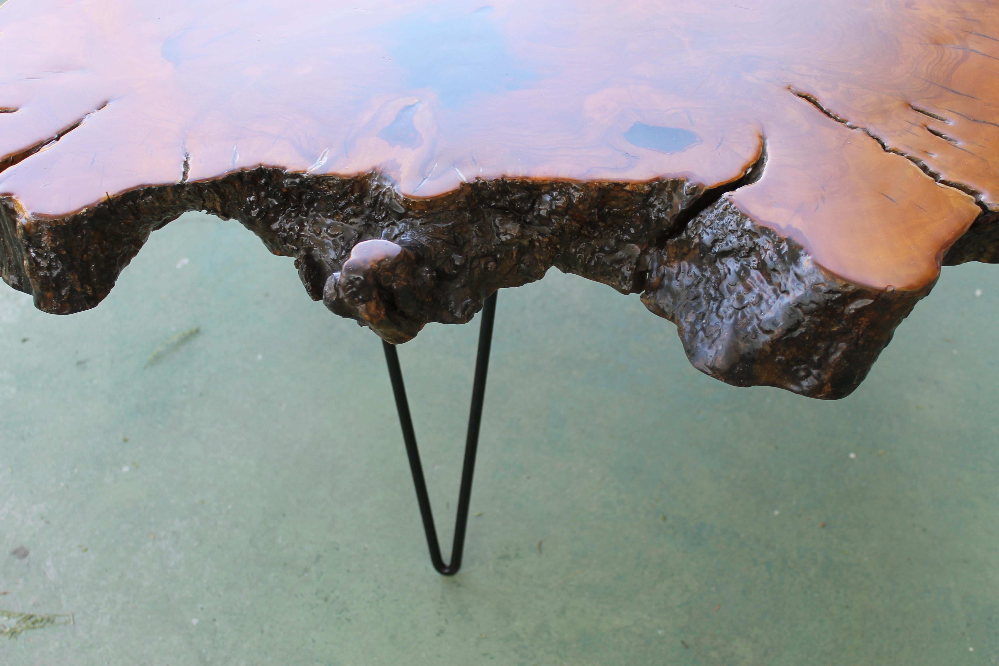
How far is the dark crevice in bark seen at <720, 192> from me, looking through this camera? 72.8 cm
quick q: the spot at pixel <619, 125> under 47 cm from the cam? True or false? False
Estimate the depth separation of the black hairpin leg seen at <468, 443> relative to the spot at pixel <127, 67>. 18.4 cm
How far is the dark crevice in bark seen at <720, 192> to the black hairpin leg seen at <468, 443>? 41.2 cm
Where along the depth axis is the knot on bark seen at <382, 290>, counting from the camera? 70.8 cm
Looking at this photo, what's the depth of the spot at pixel <883, 453>? 122.2 cm
In this picture, how far from the camera is the spot at pixel <521, 260>? 78.3 cm
Estimate how far the spot at pixel <127, 67> lies from the knot on bark seen at <382, 290> in the physical scene. 32.2 cm
